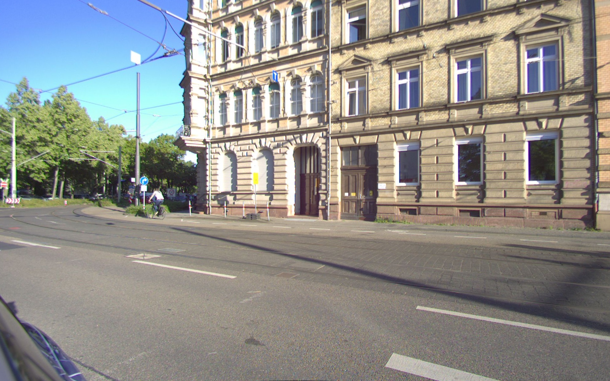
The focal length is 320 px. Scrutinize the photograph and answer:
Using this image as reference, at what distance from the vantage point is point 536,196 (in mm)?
12864

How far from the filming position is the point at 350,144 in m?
16.7

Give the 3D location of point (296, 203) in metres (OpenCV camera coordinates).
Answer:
(-0.23, 0.81, 19.33)

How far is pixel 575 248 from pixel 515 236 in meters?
3.03

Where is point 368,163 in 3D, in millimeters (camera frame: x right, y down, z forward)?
(3561, -1319, 16507)

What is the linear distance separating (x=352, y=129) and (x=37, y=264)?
45.1 feet

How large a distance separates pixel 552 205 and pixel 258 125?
15265mm

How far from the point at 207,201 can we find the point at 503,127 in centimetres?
1722

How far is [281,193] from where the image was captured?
18.7 m

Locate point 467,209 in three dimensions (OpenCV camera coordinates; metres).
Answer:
(7.38, 0.85, 14.00)

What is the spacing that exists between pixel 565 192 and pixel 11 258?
58.8 feet

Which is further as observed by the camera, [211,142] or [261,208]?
[211,142]

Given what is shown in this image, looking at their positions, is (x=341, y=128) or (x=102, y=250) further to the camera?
(x=341, y=128)

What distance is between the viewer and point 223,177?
21.3m

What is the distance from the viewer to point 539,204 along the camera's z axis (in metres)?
12.7

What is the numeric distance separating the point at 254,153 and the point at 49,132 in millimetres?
44440

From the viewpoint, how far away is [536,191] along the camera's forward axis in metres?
12.9

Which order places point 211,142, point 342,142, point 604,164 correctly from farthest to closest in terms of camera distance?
point 211,142 → point 342,142 → point 604,164

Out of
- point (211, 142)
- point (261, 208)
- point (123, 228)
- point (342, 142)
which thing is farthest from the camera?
point (211, 142)

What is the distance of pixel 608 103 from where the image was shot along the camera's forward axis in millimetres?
11700

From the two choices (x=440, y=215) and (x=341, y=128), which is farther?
(x=341, y=128)

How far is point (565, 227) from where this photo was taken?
12235 millimetres

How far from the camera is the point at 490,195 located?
534 inches
